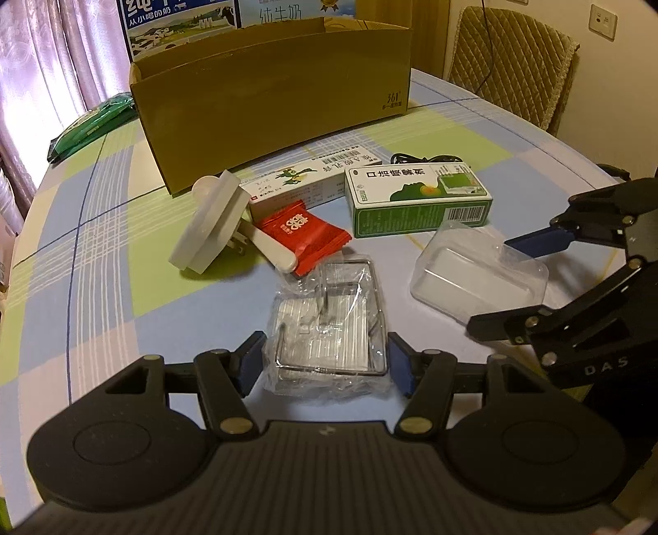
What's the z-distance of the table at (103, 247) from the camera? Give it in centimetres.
~24.7 cm
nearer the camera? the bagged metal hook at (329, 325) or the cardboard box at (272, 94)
The bagged metal hook
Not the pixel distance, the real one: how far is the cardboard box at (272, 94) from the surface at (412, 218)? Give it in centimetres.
~18.8 cm
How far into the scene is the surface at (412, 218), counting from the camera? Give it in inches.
~8.9 in
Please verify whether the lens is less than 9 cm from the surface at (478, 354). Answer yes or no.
No
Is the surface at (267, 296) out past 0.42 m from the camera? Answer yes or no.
No
